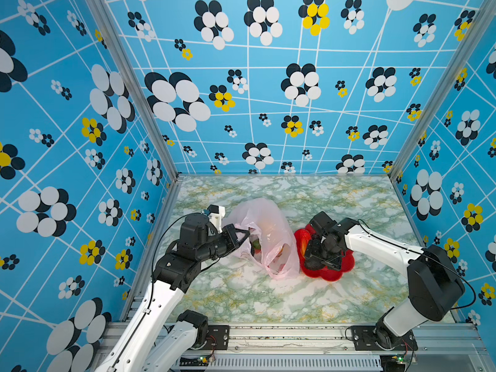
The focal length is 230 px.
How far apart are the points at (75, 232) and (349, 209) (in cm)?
103.6
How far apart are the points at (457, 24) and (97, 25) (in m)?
1.16
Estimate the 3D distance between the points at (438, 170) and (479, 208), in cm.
24.1
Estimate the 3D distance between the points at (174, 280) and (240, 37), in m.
0.79
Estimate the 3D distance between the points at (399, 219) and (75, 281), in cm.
122.7
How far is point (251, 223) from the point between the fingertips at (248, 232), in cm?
7.0
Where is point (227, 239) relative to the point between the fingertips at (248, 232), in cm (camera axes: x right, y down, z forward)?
-4.8, 0.5, -9.1
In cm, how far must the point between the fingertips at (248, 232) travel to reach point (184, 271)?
25.5
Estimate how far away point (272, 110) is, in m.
0.99
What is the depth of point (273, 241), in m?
0.83
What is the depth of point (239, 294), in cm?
84.6
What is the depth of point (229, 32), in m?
0.77
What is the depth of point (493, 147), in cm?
70.8
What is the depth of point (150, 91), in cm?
91.5
